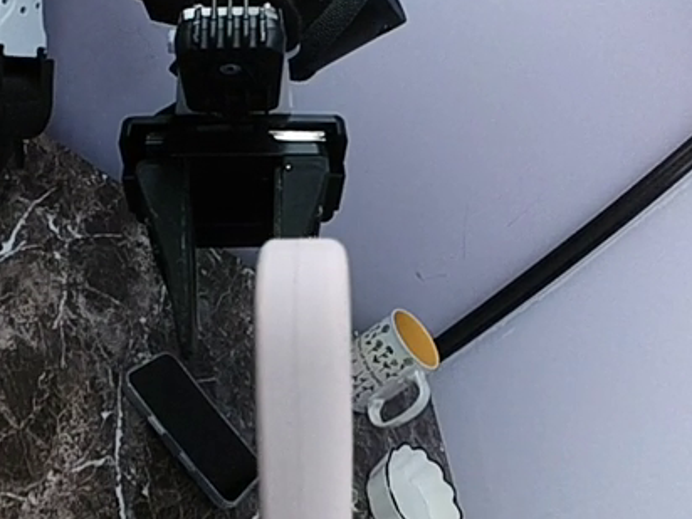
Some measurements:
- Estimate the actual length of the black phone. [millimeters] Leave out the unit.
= 147
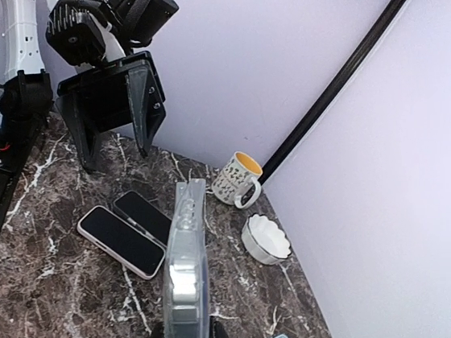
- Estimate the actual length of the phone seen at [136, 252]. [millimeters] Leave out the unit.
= 152
